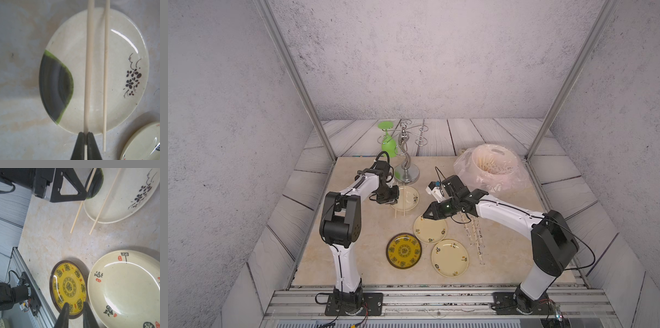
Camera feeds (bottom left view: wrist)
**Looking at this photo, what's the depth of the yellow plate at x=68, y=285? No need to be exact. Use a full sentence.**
Along the camera's viewing axis, the yellow plate at x=68, y=285 is 269 mm out.

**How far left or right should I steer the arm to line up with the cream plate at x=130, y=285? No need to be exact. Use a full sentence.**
The left/right gap between the gripper fingers and the cream plate at x=130, y=285 measures 103 mm right.

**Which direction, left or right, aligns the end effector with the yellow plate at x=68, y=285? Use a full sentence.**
The yellow plate at x=68, y=285 lies to the gripper's left.

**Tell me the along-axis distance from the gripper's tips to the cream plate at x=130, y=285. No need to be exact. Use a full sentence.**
The fingertips would draw even with the cream plate at x=130, y=285 after a forward move of 67 mm.

